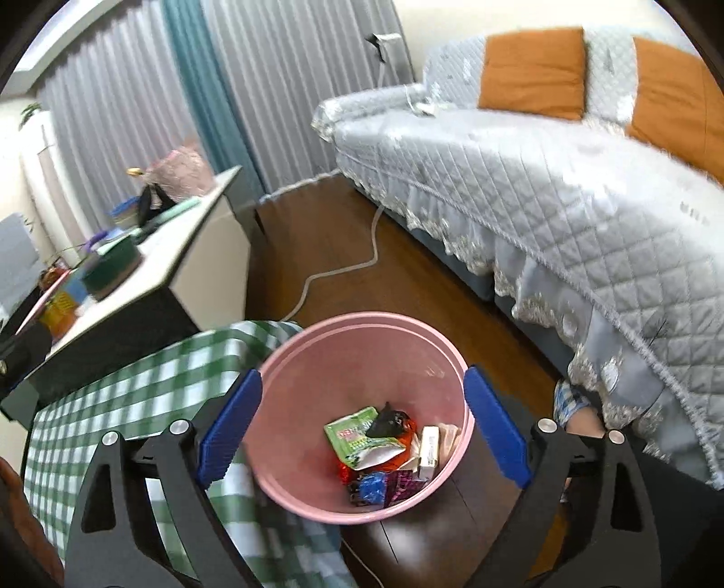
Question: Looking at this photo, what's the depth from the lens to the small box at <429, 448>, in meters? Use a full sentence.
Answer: Along the camera's viewing axis, the small box at <429, 448> is 0.357 m out.

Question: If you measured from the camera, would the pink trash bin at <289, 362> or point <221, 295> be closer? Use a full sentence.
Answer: Comparing how far the pink trash bin at <289, 362> and point <221, 295> are from the camera, the nearer is the pink trash bin at <289, 362>.

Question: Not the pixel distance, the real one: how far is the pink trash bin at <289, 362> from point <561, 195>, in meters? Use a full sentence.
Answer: A straight line from the pink trash bin at <289, 362> to point <561, 195> would be 0.419 m long.

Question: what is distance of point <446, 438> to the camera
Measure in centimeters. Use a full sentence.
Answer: Point <446, 438> lies at roughly 36.0 cm from the camera.

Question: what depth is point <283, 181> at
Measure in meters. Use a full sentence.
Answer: The distance between the lens and point <283, 181> is 2.072 m.

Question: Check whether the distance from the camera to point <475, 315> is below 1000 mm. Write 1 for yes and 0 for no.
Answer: 1

